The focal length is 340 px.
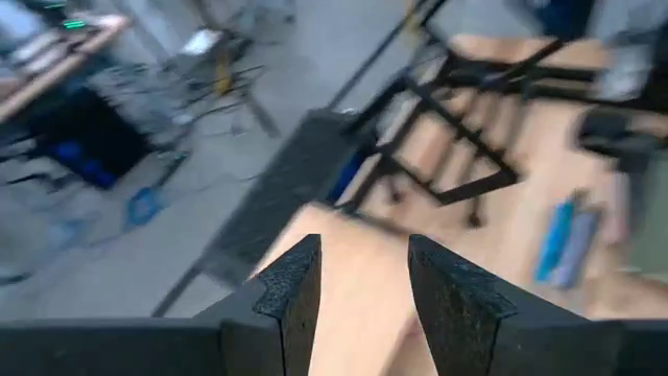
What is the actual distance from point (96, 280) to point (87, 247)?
0.979 feet

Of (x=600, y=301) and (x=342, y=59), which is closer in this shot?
(x=600, y=301)

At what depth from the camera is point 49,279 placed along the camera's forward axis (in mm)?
1882

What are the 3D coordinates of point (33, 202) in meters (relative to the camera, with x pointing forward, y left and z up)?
(2.404, 2.181, -0.079)

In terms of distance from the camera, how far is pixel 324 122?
3.382 feet

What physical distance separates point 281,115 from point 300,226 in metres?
1.731

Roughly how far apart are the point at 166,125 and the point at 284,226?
6.444ft

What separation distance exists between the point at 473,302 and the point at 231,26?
3.198m

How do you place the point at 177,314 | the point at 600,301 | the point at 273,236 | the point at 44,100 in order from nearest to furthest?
1. the point at 600,301
2. the point at 273,236
3. the point at 177,314
4. the point at 44,100

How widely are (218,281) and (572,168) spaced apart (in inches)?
29.78

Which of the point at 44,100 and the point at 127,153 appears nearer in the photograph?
the point at 44,100

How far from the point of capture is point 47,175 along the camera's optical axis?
242.2cm

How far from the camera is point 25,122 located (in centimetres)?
175.4

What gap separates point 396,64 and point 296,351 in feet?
6.989

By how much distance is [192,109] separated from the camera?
96.19 inches

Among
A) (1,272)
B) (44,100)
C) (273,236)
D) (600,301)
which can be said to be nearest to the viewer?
(600,301)

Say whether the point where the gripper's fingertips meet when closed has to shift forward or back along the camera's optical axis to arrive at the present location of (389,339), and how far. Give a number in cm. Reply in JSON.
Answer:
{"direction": "forward", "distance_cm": 22.4}

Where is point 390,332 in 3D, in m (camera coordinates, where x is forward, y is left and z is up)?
(0.337, -0.054, -0.142)

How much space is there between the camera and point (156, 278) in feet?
5.366

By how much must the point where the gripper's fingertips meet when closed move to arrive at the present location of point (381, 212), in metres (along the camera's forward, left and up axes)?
(0.491, -0.069, -0.019)

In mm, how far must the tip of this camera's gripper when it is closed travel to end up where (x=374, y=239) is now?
300

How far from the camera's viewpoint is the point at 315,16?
2.703 m

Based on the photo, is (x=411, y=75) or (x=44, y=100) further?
(x=44, y=100)

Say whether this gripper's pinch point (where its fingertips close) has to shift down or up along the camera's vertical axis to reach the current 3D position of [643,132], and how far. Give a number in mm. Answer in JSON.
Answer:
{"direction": "up", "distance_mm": 67}

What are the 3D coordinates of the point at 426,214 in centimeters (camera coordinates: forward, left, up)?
(57.0, -15.1, -4.0)

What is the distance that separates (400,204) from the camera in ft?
1.962

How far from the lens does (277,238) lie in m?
0.824
